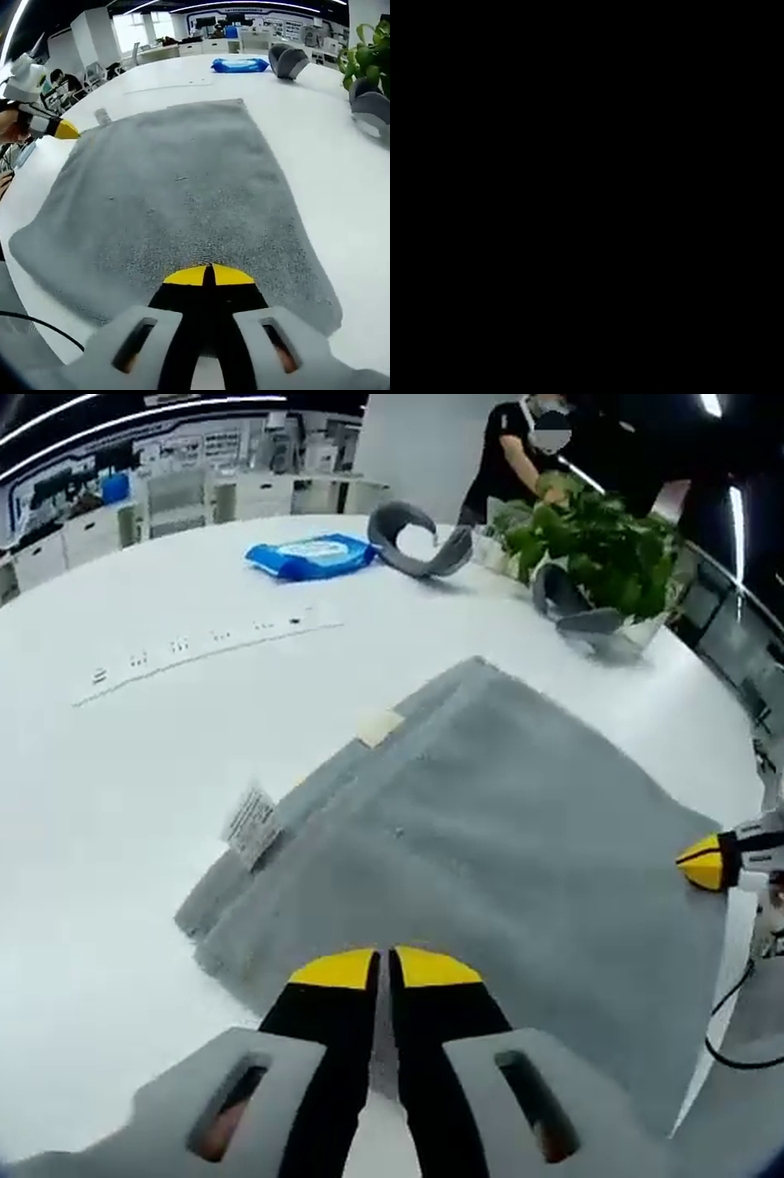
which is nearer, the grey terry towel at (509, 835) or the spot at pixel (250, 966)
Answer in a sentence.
The spot at pixel (250, 966) is nearer.
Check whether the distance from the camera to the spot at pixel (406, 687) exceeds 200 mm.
Yes.
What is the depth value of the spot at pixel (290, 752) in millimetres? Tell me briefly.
Depth: 217 mm.
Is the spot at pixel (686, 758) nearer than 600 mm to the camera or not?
Yes.
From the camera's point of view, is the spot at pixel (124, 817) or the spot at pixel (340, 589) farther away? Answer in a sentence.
The more distant is the spot at pixel (340, 589).
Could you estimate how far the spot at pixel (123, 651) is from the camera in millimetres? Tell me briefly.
Close to 249 mm.
